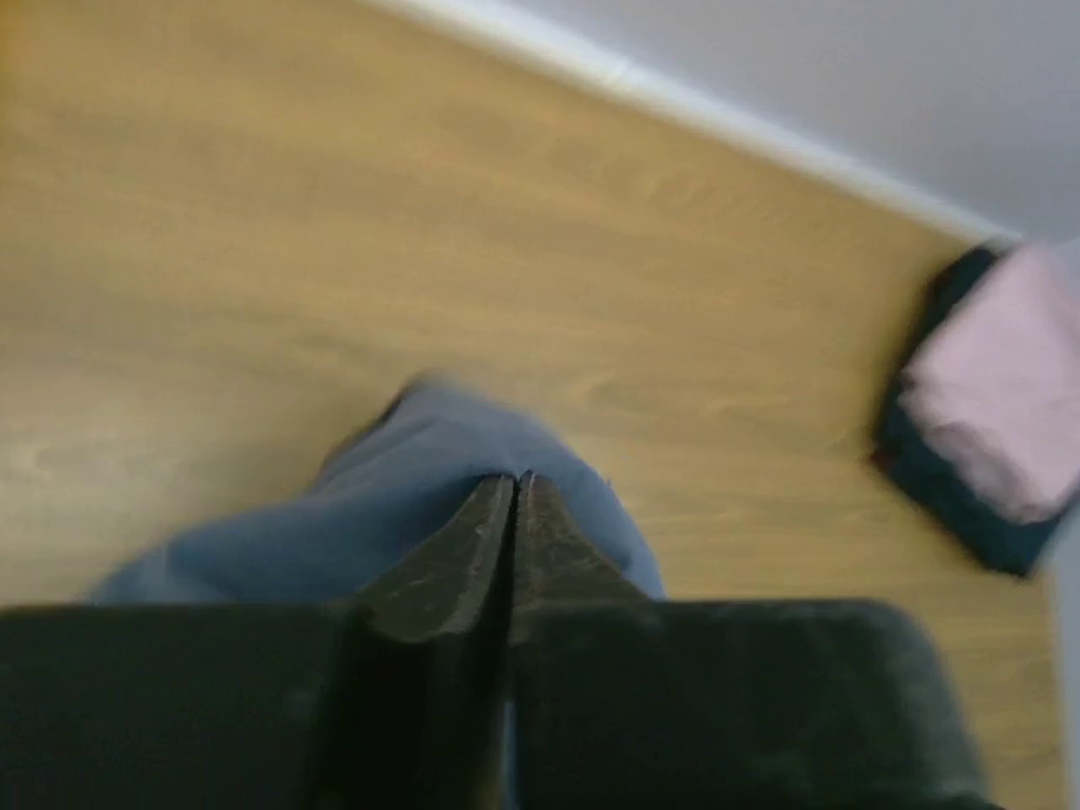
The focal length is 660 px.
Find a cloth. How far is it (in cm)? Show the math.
Position in the image: (991, 397)
Edges: (990, 270), (990, 502)
Span in the image = 502 - 270 = 232 px
Actual span ≈ 20.5 cm
Distance = focal length × actual span / span in the image = 660 × 20.5 / 232 = 58.3 cm
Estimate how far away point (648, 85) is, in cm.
50.4
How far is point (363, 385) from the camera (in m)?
0.374
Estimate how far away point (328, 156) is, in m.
0.383
